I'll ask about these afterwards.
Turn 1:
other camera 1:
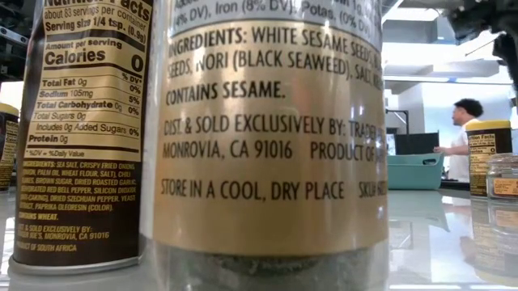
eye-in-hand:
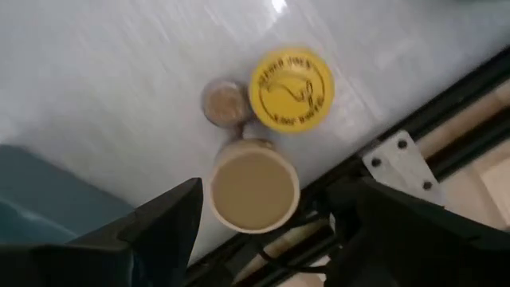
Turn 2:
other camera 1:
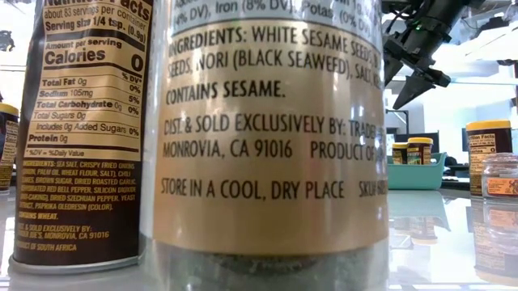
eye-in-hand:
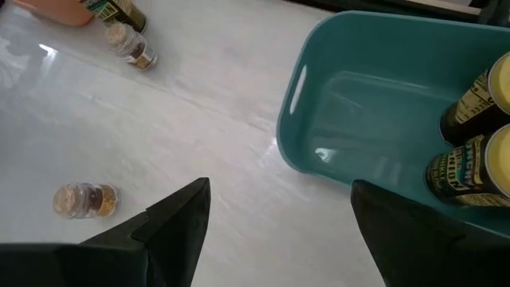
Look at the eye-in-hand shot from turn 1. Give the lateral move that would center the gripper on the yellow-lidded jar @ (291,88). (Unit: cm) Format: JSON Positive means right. {"right_cm": 0.7}
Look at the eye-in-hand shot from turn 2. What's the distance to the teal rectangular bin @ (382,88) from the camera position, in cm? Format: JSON {"estimate_cm": 27.5}
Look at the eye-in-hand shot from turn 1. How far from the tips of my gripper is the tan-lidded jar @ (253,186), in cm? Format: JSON {"estimate_cm": 5.8}
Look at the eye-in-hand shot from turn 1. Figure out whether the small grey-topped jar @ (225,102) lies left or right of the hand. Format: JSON {"estimate": "left"}
